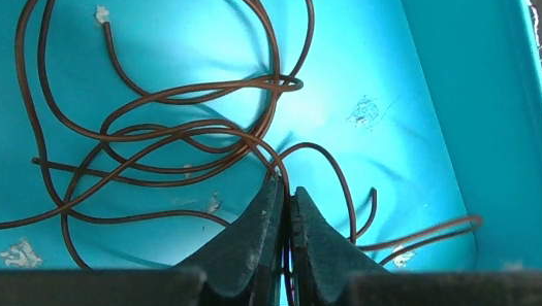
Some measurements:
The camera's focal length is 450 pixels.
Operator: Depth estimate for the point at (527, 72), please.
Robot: 113 millimeters
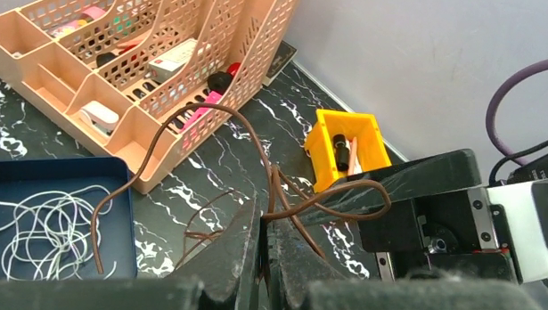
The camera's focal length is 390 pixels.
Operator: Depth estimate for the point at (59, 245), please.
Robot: 486 millimeters
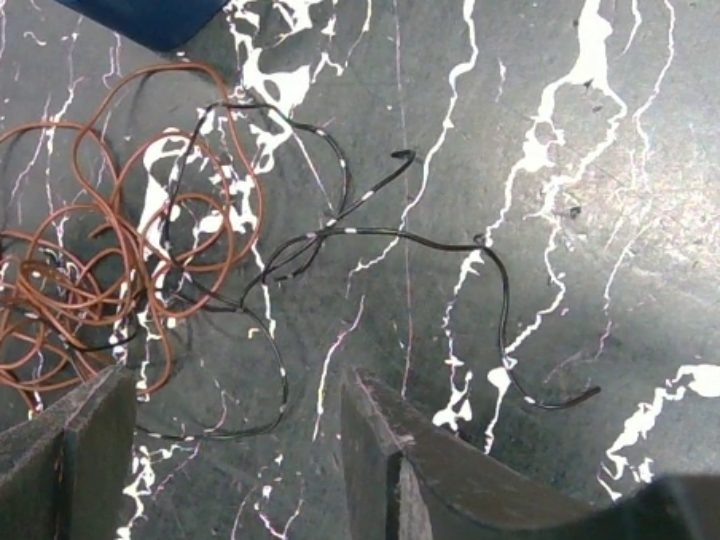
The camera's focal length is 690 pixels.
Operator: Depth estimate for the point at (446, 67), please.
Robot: 230 millimeters
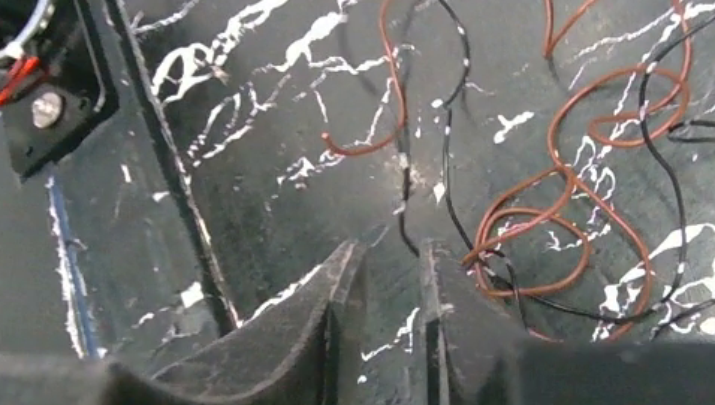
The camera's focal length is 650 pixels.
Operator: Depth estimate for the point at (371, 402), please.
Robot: 226 millimeters
